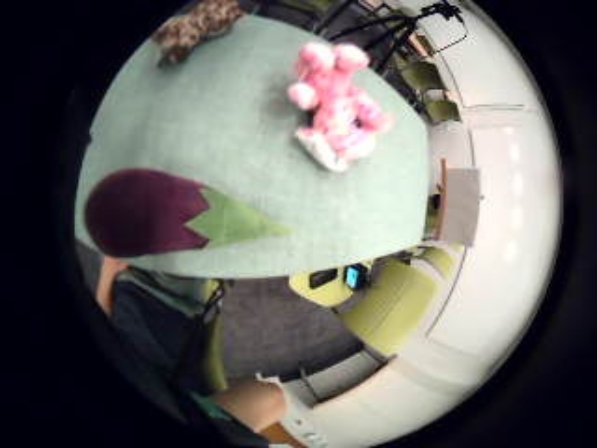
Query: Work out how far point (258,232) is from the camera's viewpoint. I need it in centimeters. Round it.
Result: 17 cm
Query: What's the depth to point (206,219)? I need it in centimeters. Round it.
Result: 14 cm
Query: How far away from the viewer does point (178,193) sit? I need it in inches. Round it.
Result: 5 in
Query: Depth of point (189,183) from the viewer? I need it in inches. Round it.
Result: 5 in
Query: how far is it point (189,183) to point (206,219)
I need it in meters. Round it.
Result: 0.05 m
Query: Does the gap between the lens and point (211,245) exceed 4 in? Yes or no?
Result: yes
